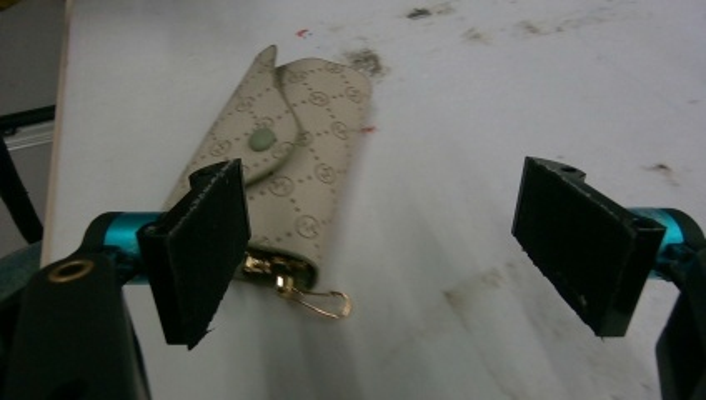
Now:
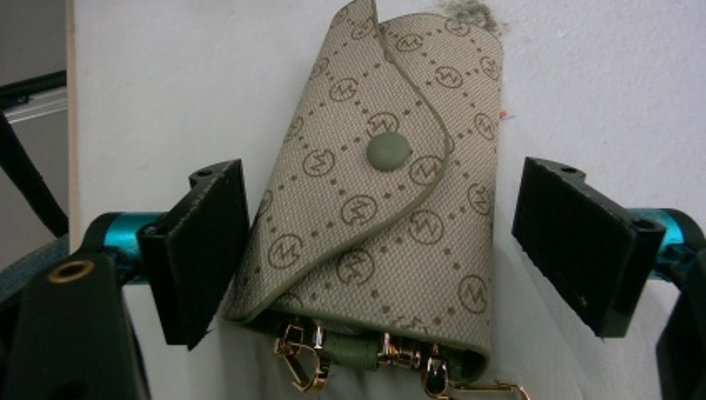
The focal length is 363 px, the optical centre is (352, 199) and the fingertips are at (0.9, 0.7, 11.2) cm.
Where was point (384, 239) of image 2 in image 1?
[252, 191]
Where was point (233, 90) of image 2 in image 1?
[183, 110]
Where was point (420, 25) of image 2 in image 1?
[307, 65]
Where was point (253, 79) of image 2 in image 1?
[199, 102]
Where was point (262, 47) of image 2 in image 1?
[209, 80]
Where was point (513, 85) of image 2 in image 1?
[384, 109]
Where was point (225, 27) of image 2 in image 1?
[184, 65]
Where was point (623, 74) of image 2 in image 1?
[463, 103]
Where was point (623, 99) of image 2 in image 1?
[459, 119]
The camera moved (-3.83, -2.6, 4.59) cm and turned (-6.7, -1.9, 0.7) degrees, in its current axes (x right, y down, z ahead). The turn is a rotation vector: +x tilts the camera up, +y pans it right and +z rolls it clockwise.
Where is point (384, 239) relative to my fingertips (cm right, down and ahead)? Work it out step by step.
Same point in image 1: (252, 191)
Lens distortion: small
Without the rotation = (252, 191) rotated by (6.7, 1.9, -0.7) degrees = (264, 150)
Disparity in x = 264 - 384 = -120 px
Pixels from centre = 264 - 352 = -88 px
Depth = (focal length * move right - pixels from centre * move ahead) / disparity = (363 * (-3.83) - (-88) * 4.59) / (-120) = (-1390.29 - (-403.92)) / (-120) = -986.37 / (-120) = 8.2 cm
Right of the camera = (x - centre x) * depth / focal length = (384 - 352) * 8.2 / 363 = 0.7 cm
Down from the camera = (y - centre y) * depth / focal length = (239 - 199) * 8.2 / 363 = 0.9 cm
Offset = (right, down, depth) - fingertips = (0.7, 0.9, 8.2) - (0.9, 0.7, 11.2) = (-0.2, 0.2, -3.0) cm
Would closing now pinch that exact spot? maybe
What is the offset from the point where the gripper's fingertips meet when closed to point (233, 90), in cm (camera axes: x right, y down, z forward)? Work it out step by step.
Same point in image 1: (183, 110)
Lens distortion: small
Without the rotation = (183, 110) rotated by (6.7, 1.9, -0.7) degrees = (190, 67)
Disparity in x = 190 - 233 = -43 px
Pixels from centre = 190 - 352 = -162 px
Depth = (focal length * move right - pixels from centre * move ahead) / disparity = (363 * (-3.83) - (-162) * 4.59) / (-43) = (-1390.29 - (-743.58)) / (-43) = -646.71 / (-43) = 15.0 cm
Right of the camera = (x - centre x) * depth / focal length = (233 - 352) * 15.0 / 363 = -4.9 cm
Down from the camera = (y - centre y) * depth / focal length = (90 - 199) * 15.0 / 363 = -4.5 cm
Offset = (right, down, depth) - fingertips = (-4.9, -4.5, 15.0) - (0.9, 0.7, 11.2) = (-5.8, -5.2, 3.8) cm
Would closing now pinch that exact spot? no
